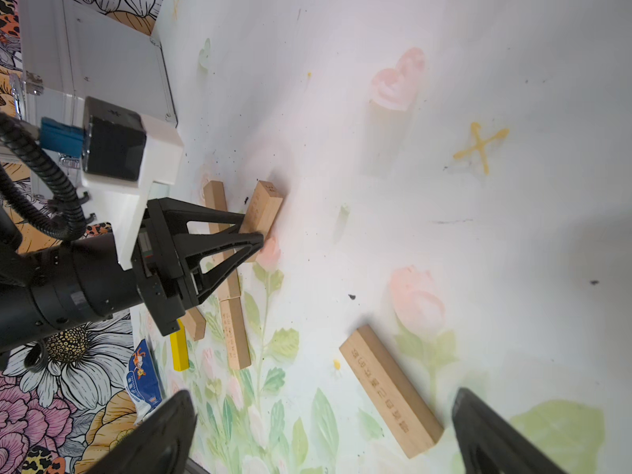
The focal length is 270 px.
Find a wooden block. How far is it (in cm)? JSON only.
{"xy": [412, 422], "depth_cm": 16.2}
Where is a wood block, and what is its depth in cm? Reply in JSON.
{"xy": [193, 321], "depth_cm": 38.3}
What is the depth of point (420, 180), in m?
0.165
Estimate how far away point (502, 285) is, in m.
0.139
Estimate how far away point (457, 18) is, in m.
0.147
